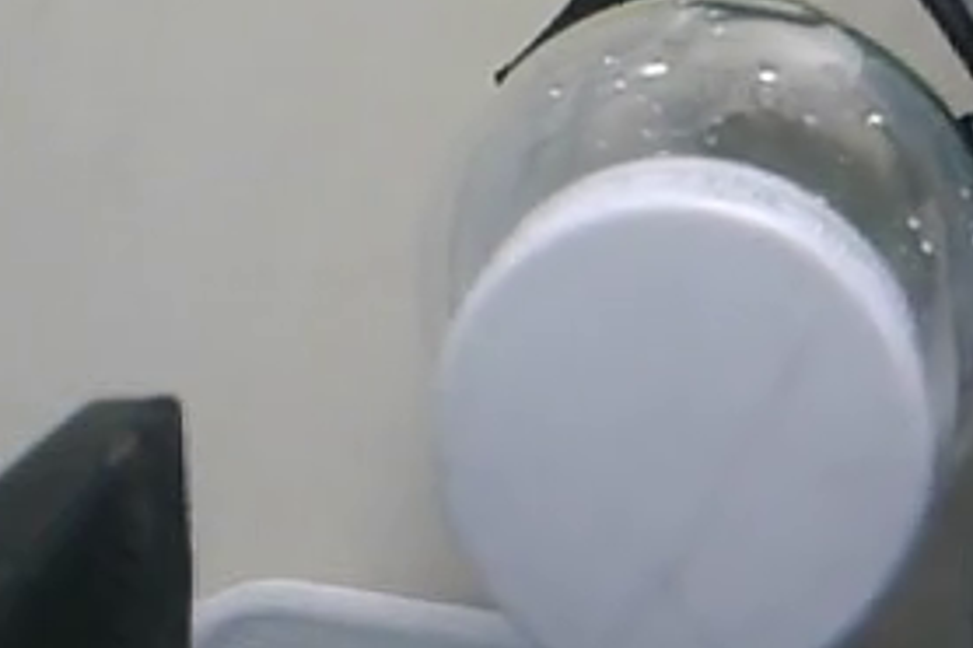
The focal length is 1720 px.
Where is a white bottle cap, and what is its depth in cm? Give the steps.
Pixel: (687, 415)
Opposite edges: (533, 631), (842, 219)
Size in the image = sqrt((842 - 533)^2 + (631 - 219)^2) = 515 px
Physical size: about 4.2 cm
Distance from the camera = focal length * physical size / size in the image = 1720 * 4.2 / 515 = 14.0 cm
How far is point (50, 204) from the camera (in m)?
0.400
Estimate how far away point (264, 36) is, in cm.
40.1
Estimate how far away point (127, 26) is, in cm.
40.7
